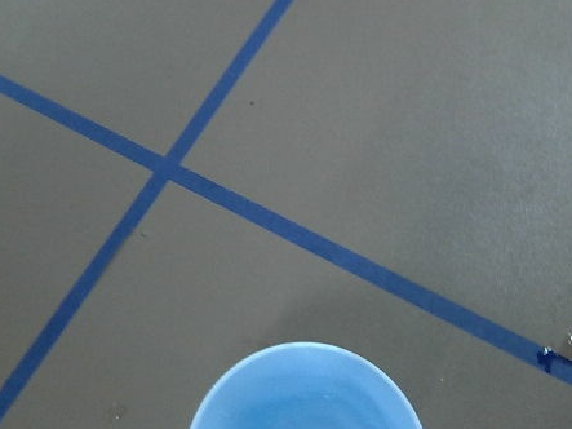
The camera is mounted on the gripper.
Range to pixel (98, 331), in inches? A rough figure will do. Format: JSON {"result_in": 12}
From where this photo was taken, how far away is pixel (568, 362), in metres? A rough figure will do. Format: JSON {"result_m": 0.27}
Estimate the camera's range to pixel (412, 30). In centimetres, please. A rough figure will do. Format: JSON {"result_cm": 38}
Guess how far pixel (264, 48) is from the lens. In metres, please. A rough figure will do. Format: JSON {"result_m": 0.39}
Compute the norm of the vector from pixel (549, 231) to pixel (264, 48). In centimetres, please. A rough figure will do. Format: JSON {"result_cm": 20}
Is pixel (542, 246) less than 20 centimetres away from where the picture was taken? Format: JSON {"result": false}
